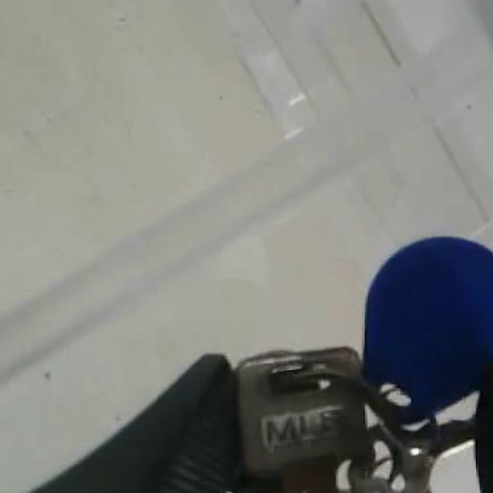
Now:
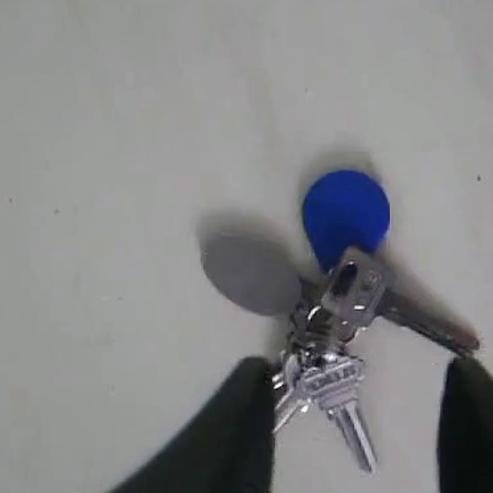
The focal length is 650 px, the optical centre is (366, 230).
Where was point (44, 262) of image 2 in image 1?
out of view
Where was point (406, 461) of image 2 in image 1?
out of view
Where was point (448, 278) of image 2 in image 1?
out of view
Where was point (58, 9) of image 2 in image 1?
out of view
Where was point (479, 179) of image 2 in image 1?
out of view
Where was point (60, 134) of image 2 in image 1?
out of view
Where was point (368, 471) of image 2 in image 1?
out of view
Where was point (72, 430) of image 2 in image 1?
out of view
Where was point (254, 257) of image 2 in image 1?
out of view
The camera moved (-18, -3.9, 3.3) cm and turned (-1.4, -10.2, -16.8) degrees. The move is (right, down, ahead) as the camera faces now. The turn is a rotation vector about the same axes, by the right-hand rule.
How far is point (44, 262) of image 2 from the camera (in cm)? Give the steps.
Same point in image 1: out of view, so can't triangulate
Estimated depth ≈ 22.7 cm
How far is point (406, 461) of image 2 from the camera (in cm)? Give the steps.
Same point in image 1: out of view, so can't triangulate
Estimated depth ≈ 24.0 cm
